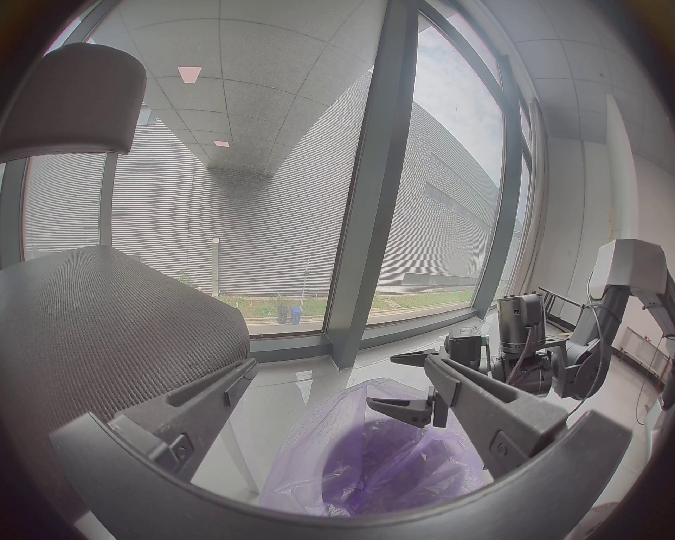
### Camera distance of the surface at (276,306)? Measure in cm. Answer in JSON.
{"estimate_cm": 63.4}

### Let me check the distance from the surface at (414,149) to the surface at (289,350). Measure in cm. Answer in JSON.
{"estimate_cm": 97.6}

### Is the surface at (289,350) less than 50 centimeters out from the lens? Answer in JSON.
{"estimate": false}

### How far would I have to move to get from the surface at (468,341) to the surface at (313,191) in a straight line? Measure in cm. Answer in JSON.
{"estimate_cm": 57.4}

